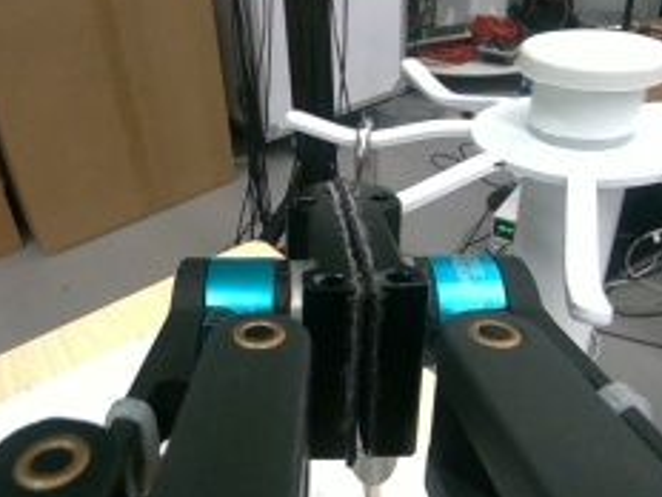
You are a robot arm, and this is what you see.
Measured from the camera, the closer of the spot at pixel (281,341) and the white rack at (592,132) is the spot at pixel (281,341).
As the crow flies, the white rack at (592,132) to the spot at pixel (87,209) is 2.1 m.
Between the spot at pixel (198,207) and the spot at pixel (292,72), the one lying at greater depth is the spot at pixel (198,207).
Between the spot at pixel (69,235) and the spot at pixel (35,315), the nearer to the camera turns out to be the spot at pixel (35,315).
The distance from the camera to the spot at pixel (646,264) comes out to 1.7 m.
As the crow flies, the spot at pixel (281,341) to the spot at pixel (198,207) is 2.2 m.
In this image, the depth of the spot at pixel (87,209) is roughly 2.0 m.
